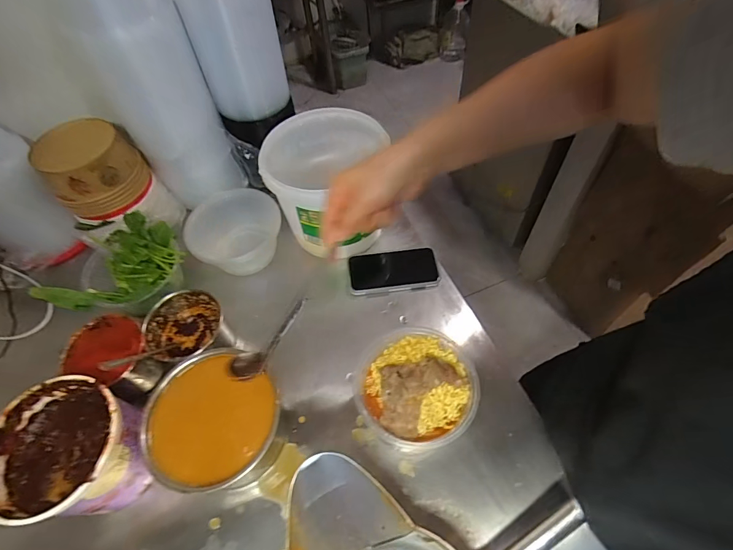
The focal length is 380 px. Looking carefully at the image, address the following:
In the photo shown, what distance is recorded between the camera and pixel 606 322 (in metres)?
1.344

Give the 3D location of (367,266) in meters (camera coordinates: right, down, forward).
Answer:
(0.002, -0.017, 0.725)

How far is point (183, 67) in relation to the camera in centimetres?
66.3

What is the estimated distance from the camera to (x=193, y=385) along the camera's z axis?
0.523 metres

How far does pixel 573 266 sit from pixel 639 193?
0.450m

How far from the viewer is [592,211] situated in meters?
1.174

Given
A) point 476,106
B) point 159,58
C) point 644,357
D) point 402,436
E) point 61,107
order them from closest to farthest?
point 644,357 → point 476,106 → point 402,436 → point 159,58 → point 61,107

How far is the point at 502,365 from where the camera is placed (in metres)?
1.423

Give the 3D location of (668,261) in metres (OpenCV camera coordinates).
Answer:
(0.822, -0.038, 1.043)

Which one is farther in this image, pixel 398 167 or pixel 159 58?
pixel 159 58

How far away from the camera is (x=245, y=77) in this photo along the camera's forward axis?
711 mm

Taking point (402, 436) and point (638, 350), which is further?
point (402, 436)

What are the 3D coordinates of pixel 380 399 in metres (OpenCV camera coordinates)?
(0.019, 0.169, 0.519)

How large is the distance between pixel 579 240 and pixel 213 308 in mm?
1202

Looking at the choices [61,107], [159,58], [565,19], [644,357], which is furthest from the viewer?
[565,19]

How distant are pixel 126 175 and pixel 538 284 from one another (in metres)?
1.490

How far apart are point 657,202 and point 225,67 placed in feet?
3.395

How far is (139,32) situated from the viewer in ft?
1.960

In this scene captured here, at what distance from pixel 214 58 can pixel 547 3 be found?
3.796 feet

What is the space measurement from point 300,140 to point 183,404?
490 mm

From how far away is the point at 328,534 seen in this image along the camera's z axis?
45.3cm

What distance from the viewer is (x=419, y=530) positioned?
42.2cm

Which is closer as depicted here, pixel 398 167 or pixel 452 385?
pixel 398 167
